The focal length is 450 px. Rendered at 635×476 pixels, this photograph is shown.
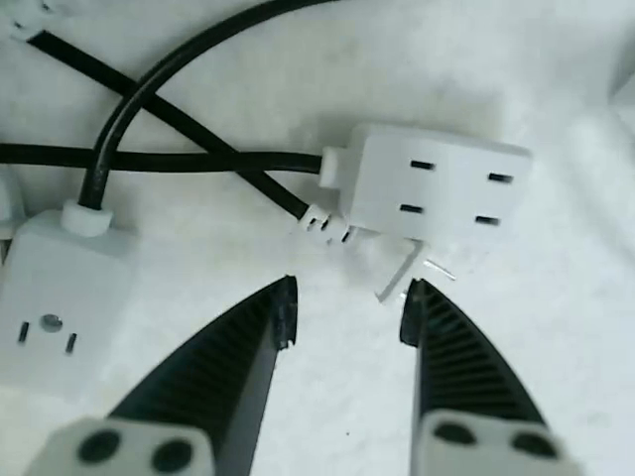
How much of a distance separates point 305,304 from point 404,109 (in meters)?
0.07

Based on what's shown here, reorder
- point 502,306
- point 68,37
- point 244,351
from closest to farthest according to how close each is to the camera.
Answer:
point 244,351
point 68,37
point 502,306

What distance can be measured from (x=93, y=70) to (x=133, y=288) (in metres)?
0.07

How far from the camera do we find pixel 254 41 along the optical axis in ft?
0.41

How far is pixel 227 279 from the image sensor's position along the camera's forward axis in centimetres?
14.7

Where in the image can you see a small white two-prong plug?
[409,273]

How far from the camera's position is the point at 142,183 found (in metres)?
0.14

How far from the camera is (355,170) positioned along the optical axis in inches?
5.16

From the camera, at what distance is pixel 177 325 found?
0.15 metres

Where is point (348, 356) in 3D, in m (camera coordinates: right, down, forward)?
(0.008, 0.041, 0.156)

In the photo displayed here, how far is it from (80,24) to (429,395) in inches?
5.02

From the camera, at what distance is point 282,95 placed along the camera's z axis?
0.13 meters

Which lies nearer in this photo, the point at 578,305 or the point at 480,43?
the point at 480,43

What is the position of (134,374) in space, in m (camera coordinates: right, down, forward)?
(-0.064, 0.046, 0.152)

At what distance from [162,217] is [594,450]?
0.19 meters

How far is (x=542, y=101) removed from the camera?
140 millimetres

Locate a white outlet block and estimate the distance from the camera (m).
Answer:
(437, 189), 0.134 m

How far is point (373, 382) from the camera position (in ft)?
0.52

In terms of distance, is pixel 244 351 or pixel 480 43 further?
pixel 480 43
